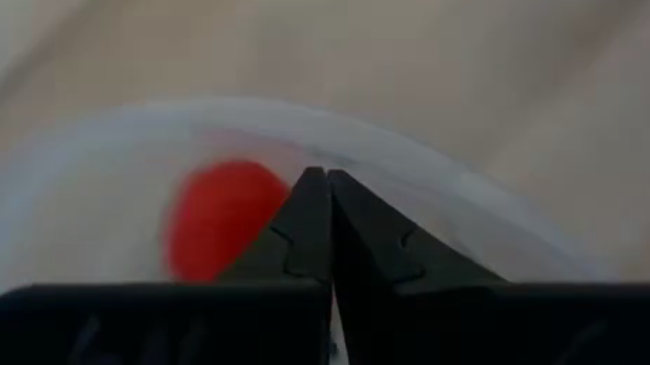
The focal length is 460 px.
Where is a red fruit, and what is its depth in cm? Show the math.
Pixel: (231, 196)
Opposite edges: (171, 268), (257, 164)
Apparent size = √((257 − 171)² + (268 − 164)²) = 135 px
Actual size ≈ 4.6 cm
Depth = focal length × actual size ÷ apparent size = 460 × 4.6 ÷ 135 = 15.7 cm
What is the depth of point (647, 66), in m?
0.14
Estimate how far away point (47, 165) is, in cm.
16.9
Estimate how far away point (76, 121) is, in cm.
16.9
